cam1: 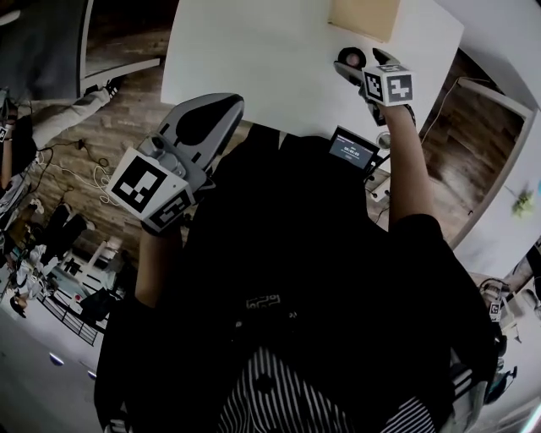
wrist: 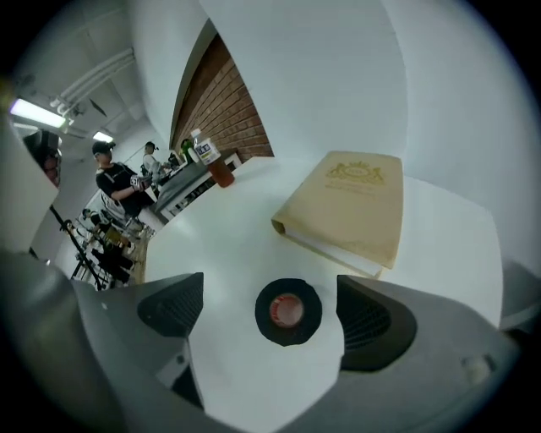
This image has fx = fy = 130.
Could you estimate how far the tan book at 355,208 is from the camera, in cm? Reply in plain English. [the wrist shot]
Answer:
As far as I can tell, the tan book at 355,208 is 17.3 cm from the camera.
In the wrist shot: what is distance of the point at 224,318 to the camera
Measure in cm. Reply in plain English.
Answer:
The camera sees the point at 224,318 at a depth of 16.7 cm.
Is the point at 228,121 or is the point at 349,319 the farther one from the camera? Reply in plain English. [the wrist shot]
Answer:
Depth comparison of the point at 228,121 and the point at 349,319: the farther is the point at 228,121.
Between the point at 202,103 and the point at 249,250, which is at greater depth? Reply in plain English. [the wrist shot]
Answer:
From the camera's viewpoint, the farther of the point at 202,103 and the point at 249,250 is the point at 202,103.
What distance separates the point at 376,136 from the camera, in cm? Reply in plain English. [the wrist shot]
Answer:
Along the camera's viewing axis, the point at 376,136 is 20.4 cm out.
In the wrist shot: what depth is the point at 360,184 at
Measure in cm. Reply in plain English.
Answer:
The depth of the point at 360,184 is 19.9 cm.
